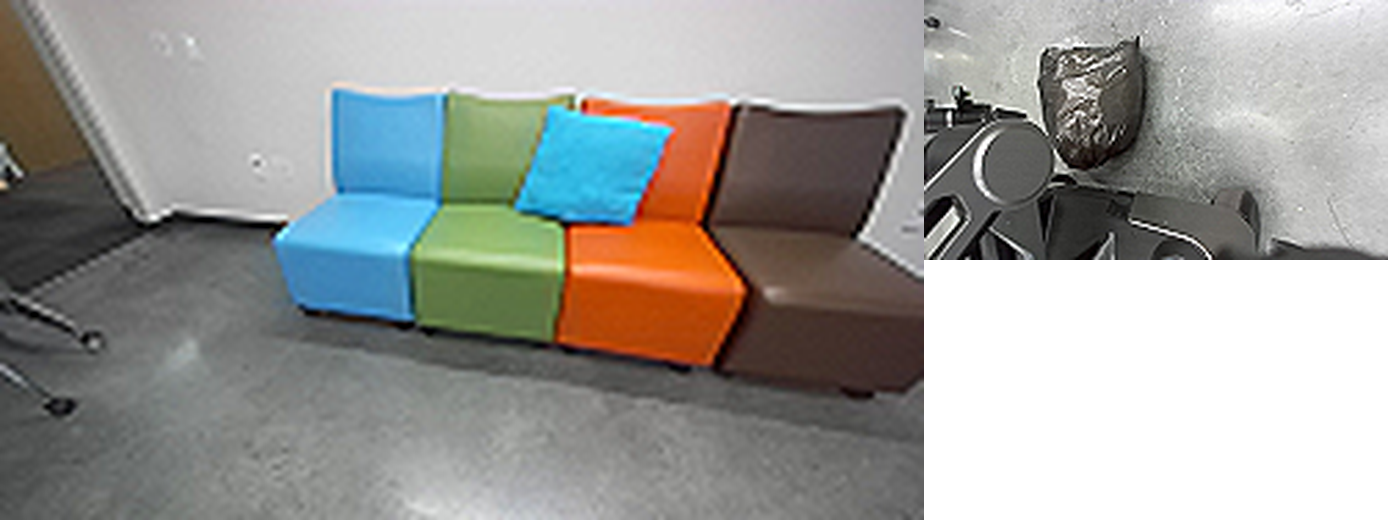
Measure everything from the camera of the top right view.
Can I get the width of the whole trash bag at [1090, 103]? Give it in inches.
Just about 10 inches.
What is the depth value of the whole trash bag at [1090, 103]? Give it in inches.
It's roughly 23 inches from the lens.
